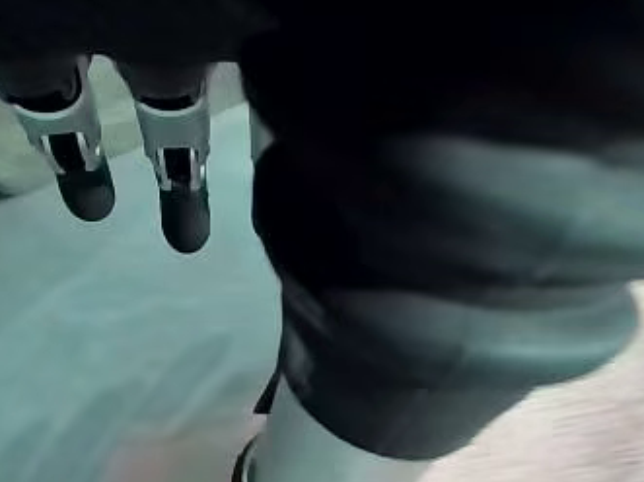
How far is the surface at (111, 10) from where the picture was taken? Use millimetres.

~76 millimetres

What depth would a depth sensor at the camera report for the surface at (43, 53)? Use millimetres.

~84 millimetres

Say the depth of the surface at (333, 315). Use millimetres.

~76 millimetres

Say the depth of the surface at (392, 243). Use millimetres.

~67 millimetres

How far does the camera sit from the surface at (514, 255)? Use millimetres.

~67 millimetres

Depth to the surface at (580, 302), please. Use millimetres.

~75 millimetres

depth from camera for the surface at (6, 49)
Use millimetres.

~84 millimetres

